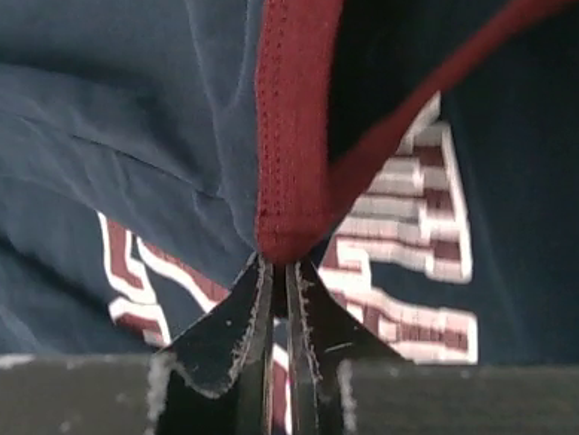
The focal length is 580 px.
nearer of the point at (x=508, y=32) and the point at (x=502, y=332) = The point at (x=508, y=32).
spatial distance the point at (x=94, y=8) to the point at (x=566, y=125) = 19.4 cm.
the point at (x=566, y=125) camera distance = 15.5 cm.
